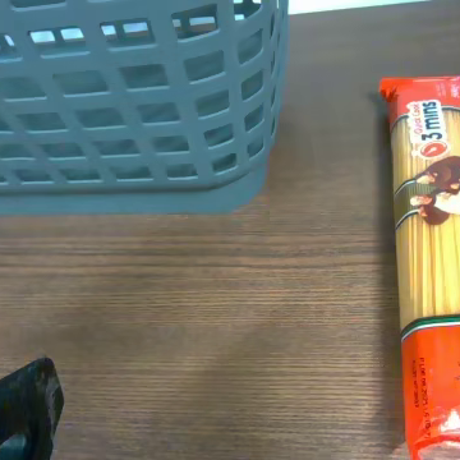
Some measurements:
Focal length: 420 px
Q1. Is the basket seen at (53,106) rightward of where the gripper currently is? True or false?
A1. False

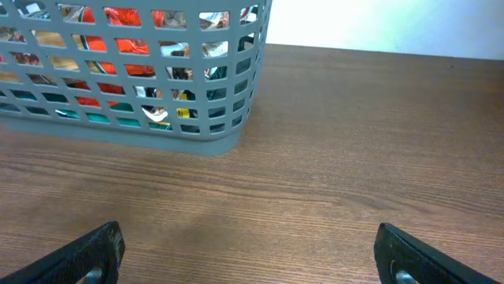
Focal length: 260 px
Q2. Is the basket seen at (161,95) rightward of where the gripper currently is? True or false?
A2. False

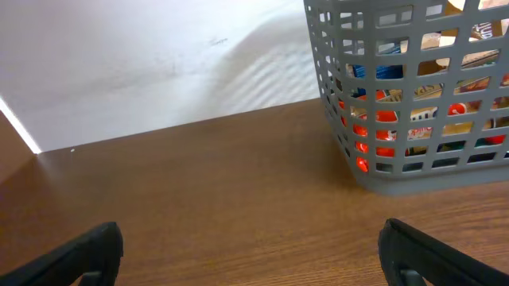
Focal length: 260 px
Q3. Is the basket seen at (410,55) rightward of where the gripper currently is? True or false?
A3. True

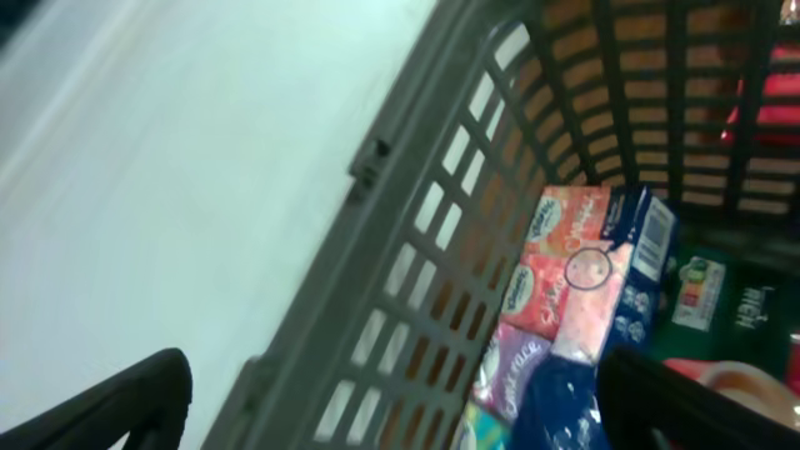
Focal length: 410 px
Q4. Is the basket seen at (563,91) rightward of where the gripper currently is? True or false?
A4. True

